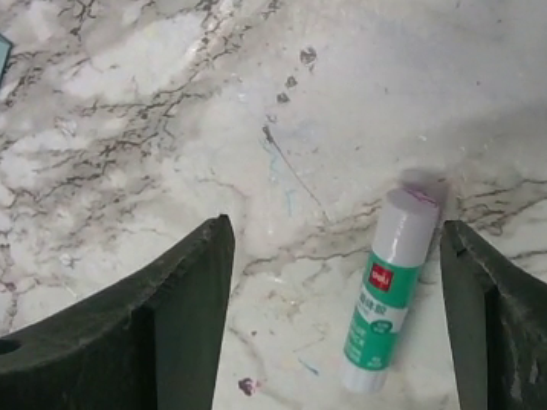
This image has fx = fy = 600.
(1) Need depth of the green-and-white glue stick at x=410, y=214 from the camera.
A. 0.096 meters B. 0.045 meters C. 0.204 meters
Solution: C.
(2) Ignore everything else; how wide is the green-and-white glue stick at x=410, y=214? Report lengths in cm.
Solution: 1.8 centimeters.
